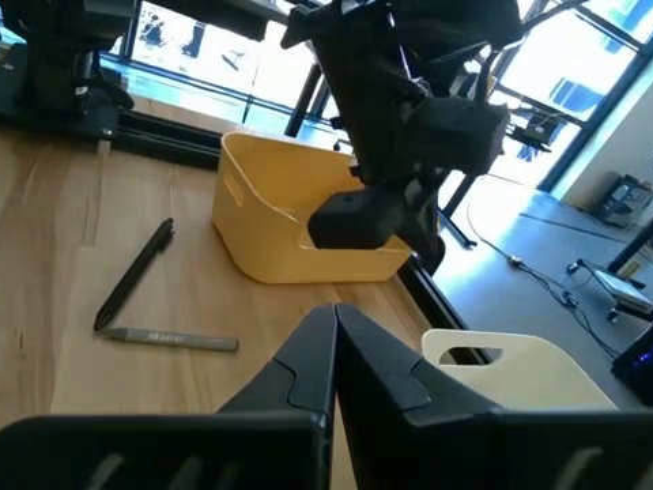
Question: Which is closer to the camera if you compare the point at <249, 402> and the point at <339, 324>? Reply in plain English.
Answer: the point at <249, 402>

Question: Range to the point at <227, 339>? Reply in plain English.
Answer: 304 mm or so.

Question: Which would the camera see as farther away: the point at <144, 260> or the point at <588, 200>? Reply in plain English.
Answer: The point at <588, 200> is further away.

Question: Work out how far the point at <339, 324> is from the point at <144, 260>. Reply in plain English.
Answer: It's about 277 mm.

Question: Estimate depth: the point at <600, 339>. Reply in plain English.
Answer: Close to 2726 mm.

